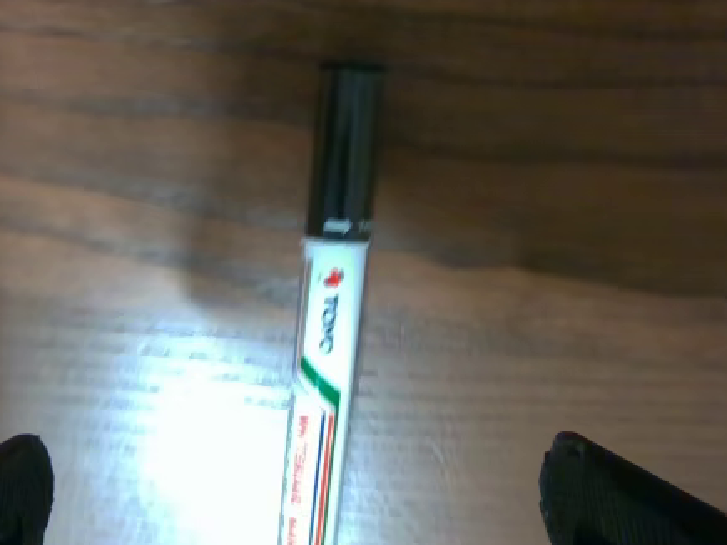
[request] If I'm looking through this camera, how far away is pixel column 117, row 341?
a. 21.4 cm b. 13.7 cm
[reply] b.
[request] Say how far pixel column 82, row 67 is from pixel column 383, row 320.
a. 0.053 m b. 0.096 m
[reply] b.
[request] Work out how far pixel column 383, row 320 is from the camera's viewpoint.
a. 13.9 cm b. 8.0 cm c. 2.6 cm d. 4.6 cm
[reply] a.
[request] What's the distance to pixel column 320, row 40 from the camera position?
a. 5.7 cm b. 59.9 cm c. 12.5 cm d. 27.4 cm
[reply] c.
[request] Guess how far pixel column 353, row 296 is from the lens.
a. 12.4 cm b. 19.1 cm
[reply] a.
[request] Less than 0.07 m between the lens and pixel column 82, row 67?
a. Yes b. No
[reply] b.
